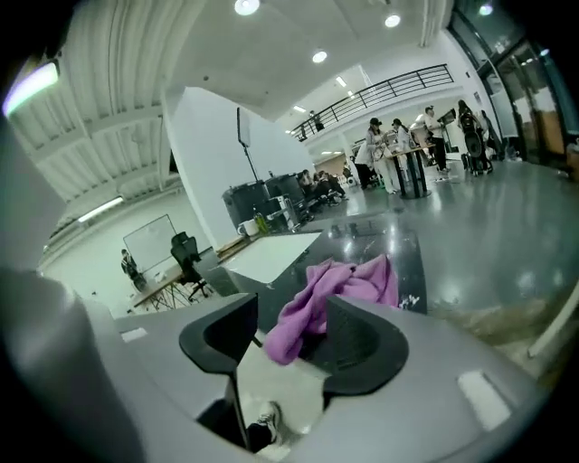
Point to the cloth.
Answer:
(339,285)

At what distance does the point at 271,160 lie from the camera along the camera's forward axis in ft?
9.05

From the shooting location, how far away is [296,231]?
2.001 ft

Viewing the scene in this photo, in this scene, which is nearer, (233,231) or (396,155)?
(233,231)

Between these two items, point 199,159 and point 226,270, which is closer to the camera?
point 226,270

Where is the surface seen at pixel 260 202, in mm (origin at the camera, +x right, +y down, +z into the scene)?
(-386, -331, 1697)

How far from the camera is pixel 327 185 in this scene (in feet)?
10.45

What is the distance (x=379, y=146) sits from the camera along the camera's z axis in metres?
2.07

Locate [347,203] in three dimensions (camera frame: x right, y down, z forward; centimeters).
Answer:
(134.8, -59.2, 305.7)

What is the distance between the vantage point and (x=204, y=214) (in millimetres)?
1110

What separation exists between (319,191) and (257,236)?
2767 millimetres

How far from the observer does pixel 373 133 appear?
6.638 ft

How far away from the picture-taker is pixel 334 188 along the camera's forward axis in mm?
3274

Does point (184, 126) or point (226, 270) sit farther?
point (184, 126)

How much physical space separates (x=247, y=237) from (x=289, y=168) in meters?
2.79

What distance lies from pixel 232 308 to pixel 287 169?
3.38 meters

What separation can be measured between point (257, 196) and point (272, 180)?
62.4 centimetres

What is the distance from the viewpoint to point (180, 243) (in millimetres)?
1848
